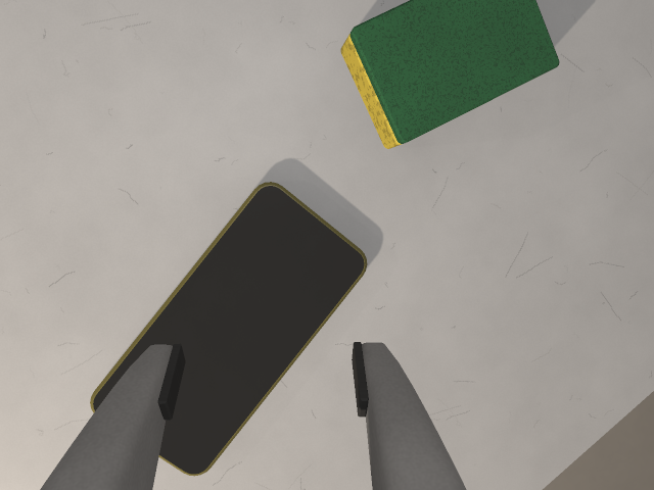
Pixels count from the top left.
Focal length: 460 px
**How long would a straight line from the point at x=7, y=13 to the phone at pixel x=244, y=320 be? Report lengths in inches. Leave out the unit.**
7.3

**Any idea how far the sponge at pixel x=444, y=60 is from the point at x=107, y=109? Report lengths in inches. Leave out the unit.**
6.5

**Depth estimate for the phone at pixel x=244, y=320, please. Report lengths in inches. Leave out the unit.**
9.4

**From this vantage point, how far off is the sponge at pixel x=444, y=60? Report lengths in inches. Leave out the unit.**
8.6

**How much distance separates the camera from the point at x=175, y=169? Report lengths in inches. Leave out the unit.**
9.2

